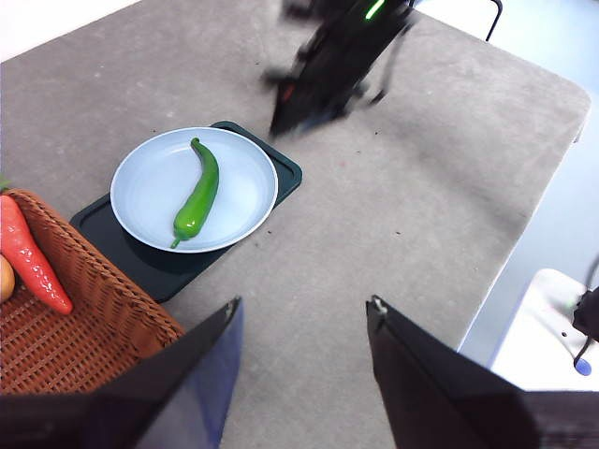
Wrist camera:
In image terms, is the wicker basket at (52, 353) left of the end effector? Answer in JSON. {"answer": true}
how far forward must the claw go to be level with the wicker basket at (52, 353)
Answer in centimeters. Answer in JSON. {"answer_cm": 23.2}
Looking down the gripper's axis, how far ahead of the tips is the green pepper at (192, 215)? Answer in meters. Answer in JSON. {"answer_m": 0.362}
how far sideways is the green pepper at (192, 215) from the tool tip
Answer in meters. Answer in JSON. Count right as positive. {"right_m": -0.135}
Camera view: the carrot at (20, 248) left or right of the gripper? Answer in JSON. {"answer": "left"}
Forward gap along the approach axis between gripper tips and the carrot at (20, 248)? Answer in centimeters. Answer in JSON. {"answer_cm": 28.0}
